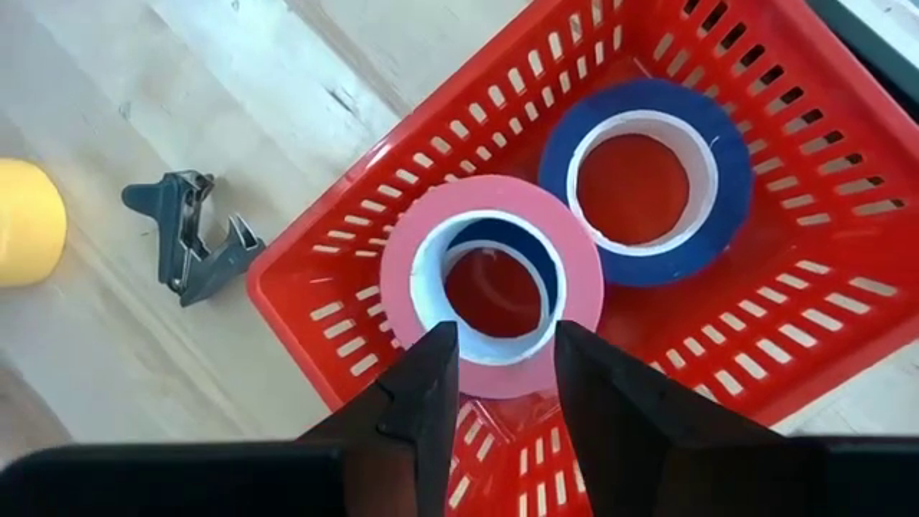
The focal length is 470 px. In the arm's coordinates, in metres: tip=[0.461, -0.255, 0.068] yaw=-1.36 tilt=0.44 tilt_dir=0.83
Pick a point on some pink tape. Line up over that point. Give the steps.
Pink tape: pixel (577, 305)
Spot straight below the gripper: (523, 325)
Gap right in the picture: about 0.015 m
Gap up in the picture: about 0.008 m
Picture right, in the arm's axes = (cos(yaw), sin(yaw)) = (cos(-1.36), sin(-1.36)) = (0.209, -0.978)
Picture up, in the arm's axes = (-sin(yaw), cos(yaw)) = (0.978, 0.209)
Move = gap right * picture right + gap up * picture up = 0.015 * (0.209, -0.978) + 0.008 * (0.978, 0.209) = (0.011, -0.013) m
New position = tip + move = (0.461, -0.255) + (0.011, -0.013) = (0.472, -0.268) m
Distance to move = sqrt(0.011^2 + (-0.013)^2) = 0.017 m
Lined up before moving (within 0.02 m)? 0.017 < 0.02, so yes
